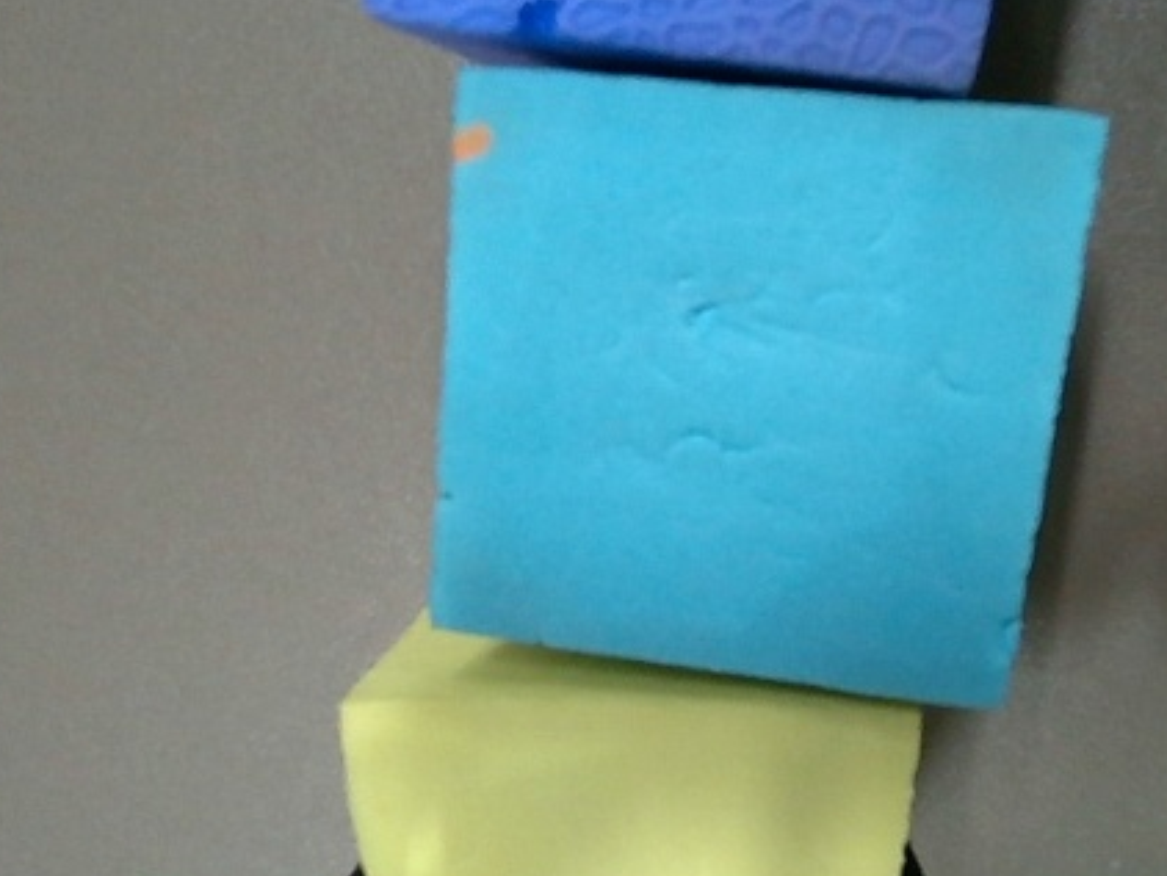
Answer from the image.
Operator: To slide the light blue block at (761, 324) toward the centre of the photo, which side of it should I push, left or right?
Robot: right
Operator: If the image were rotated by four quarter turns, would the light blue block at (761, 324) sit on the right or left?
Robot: right
